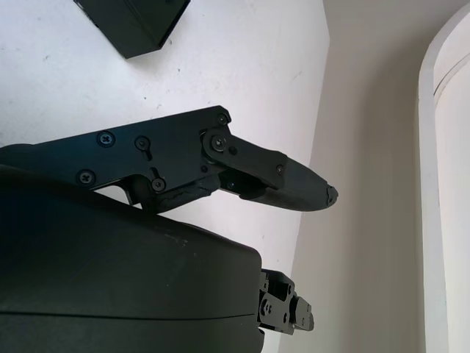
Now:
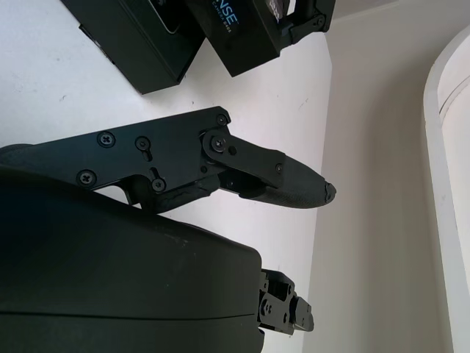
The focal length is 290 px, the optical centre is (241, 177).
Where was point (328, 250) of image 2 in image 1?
[315, 222]
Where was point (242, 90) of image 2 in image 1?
[232, 59]
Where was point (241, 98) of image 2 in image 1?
[231, 68]
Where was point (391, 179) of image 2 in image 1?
[381, 155]
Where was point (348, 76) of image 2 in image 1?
[347, 50]
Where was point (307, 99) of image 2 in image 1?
[302, 72]
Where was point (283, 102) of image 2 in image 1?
[276, 74]
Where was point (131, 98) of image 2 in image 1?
[114, 62]
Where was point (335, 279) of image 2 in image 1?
[320, 249]
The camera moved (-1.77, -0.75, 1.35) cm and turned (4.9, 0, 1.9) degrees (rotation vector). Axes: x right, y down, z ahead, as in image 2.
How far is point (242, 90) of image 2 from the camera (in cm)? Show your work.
Same point in image 1: (232, 59)
Lens distortion: small
Corrected for the turn = (232, 59) rotated by (-4.9, 0, -1.9) degrees = (229, 87)
Shift in x = 229 - 242 = -13 px
Pixels from centre = 229 - 241 = -12 px
Depth = (focal length × move right - pixels from centre × move ahead) / shift = (290 × (-1.77) - (-12) × 1.35) / (-13) = (-513.3 - (-16.2)) / (-13) = -497.1 / (-13) = 38.2 cm
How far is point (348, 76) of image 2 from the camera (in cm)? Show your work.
Same point in image 1: (347, 50)
Lens distortion: small
Corrected for the turn = (347, 50) rotated by (-4.9, 0, -1.9) degrees = (340, 75)
Shift in x = 340 - 348 = -8 px, too small to triangulate
Estimated depth ≈ 79.7 cm
